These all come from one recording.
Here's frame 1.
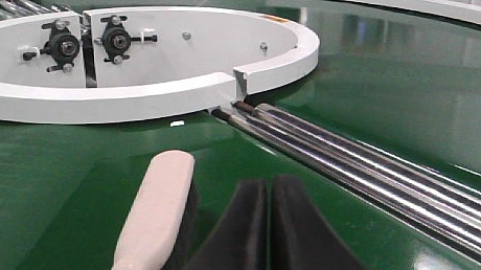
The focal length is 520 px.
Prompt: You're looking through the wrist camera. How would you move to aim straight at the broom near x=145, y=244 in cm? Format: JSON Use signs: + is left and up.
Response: {"left_cm": 7.3, "up_cm": -13.7}

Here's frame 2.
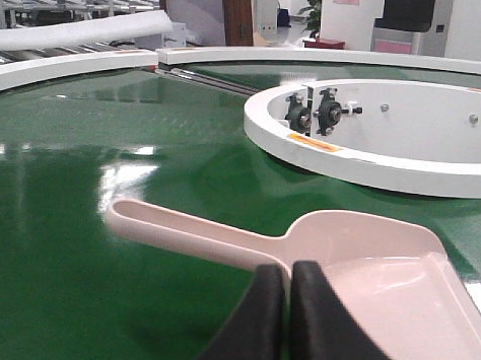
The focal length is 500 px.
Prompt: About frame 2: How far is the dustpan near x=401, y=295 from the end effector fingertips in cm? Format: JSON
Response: {"result_cm": 32.4}

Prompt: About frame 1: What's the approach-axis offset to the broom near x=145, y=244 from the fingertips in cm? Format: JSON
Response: {"result_cm": 16.4}

